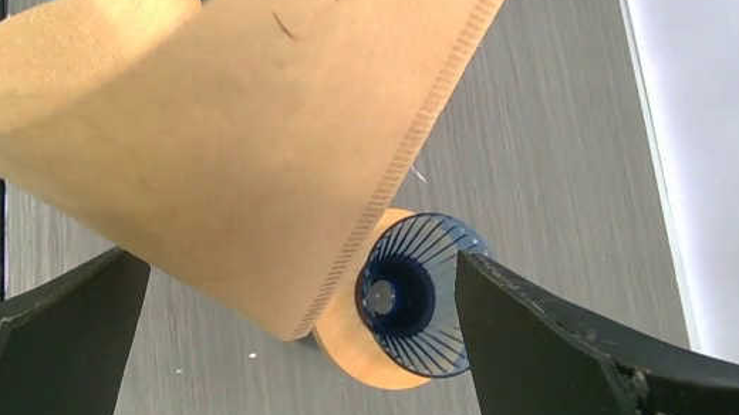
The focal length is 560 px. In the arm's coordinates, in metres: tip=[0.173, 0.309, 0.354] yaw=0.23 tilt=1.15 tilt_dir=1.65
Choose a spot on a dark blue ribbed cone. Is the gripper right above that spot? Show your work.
Dark blue ribbed cone: pixel (405, 283)
Spot straight below the gripper: (172, 309)
Error right in the image ≈ 0.146 m
Error up in the image ≈ 0.016 m
Image right, in the arm's axes = (cos(yaw), sin(yaw)) = (cos(0.23), sin(0.23)) = (0.974, 0.228)
Image up, in the arm's axes = (-sin(yaw), cos(yaw)) = (-0.228, 0.974)
Move = error right × image right + error up × image up = 0.146 × (0.974, 0.228) + 0.016 × (-0.228, 0.974) = (0.139, 0.049) m
Goal = tip + move = (0.173, 0.309) + (0.139, 0.049) = (0.312, 0.358) m
Length of the move = √(0.139² + 0.049²) = 0.147 m
Lined up (within 0.02 m)? 0.147 ≥ 0.02, so no
